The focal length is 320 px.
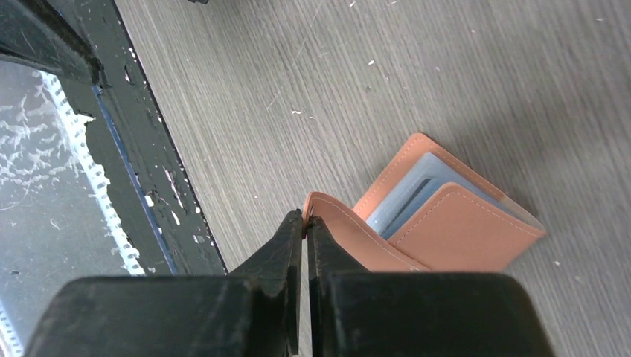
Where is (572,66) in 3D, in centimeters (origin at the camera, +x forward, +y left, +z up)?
(14.8, -12.2, 5.4)

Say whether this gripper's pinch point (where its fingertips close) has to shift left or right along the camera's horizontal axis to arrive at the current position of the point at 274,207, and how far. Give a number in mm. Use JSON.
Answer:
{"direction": "left", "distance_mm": 25}

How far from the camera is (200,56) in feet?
0.77

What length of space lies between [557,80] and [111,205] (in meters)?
0.36

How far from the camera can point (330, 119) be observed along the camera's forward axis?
0.20 meters

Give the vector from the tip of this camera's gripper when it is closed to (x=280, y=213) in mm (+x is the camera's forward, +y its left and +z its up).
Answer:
(88, 20, -5)

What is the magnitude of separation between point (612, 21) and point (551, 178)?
72 mm

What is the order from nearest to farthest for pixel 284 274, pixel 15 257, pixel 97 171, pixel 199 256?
pixel 284 274 < pixel 199 256 < pixel 97 171 < pixel 15 257

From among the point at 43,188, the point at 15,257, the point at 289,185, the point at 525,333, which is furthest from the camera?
the point at 15,257

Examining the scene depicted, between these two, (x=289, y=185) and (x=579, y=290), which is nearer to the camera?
(x=579, y=290)

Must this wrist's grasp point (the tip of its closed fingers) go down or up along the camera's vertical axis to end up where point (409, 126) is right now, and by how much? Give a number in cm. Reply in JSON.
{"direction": "up", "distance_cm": 5.1}

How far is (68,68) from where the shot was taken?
12.3cm

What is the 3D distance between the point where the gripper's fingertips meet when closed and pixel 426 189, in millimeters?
73

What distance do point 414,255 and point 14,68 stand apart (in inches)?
16.78

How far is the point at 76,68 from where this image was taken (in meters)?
0.12

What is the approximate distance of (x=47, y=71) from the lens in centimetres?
12.5

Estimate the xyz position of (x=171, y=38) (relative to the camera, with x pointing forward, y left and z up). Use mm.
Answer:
(243, 106, 110)

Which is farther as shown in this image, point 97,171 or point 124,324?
point 97,171

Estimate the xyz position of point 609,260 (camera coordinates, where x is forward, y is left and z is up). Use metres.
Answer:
(0.159, -0.149, -0.039)

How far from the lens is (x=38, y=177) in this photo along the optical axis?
36.0cm

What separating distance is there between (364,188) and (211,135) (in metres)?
0.12

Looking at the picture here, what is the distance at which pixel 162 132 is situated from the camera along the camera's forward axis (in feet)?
0.88

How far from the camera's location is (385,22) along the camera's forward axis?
0.18m

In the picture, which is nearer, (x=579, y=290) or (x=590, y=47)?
(x=590, y=47)

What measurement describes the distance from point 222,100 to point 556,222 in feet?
0.72

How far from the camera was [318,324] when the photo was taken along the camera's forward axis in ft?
0.17

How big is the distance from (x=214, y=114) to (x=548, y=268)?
0.767 ft
